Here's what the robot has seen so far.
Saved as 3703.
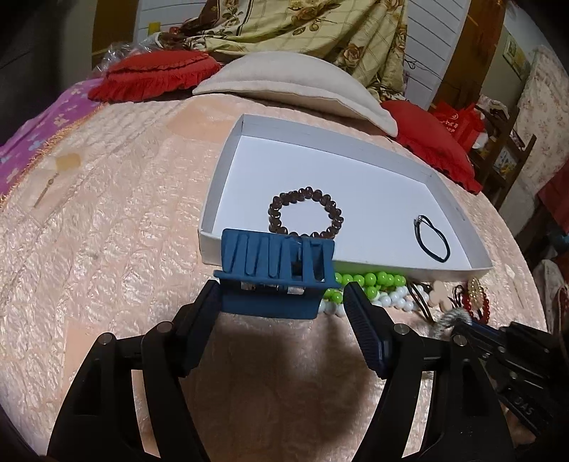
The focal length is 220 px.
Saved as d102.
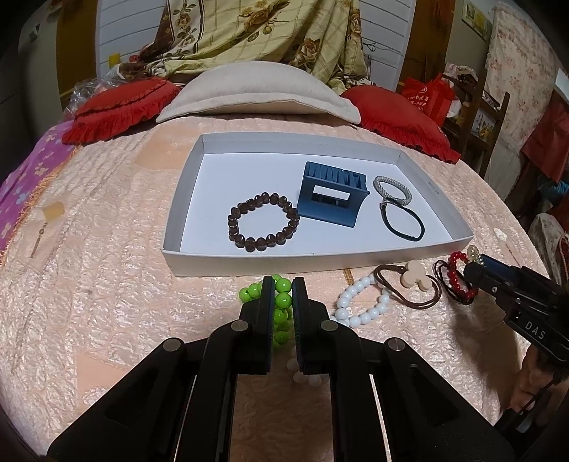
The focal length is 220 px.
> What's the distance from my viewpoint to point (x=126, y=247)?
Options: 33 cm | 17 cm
17 cm
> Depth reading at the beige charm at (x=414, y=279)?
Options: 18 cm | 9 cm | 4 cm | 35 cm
18 cm
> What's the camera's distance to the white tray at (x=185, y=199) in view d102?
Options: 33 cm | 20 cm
20 cm
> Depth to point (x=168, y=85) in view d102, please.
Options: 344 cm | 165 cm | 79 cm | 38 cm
38 cm
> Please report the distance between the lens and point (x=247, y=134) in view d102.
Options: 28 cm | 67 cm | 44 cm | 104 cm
28 cm
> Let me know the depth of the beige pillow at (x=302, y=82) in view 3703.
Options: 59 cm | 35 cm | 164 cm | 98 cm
35 cm
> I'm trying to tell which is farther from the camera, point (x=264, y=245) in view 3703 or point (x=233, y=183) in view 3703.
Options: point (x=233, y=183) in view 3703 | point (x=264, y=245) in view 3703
point (x=233, y=183) in view 3703
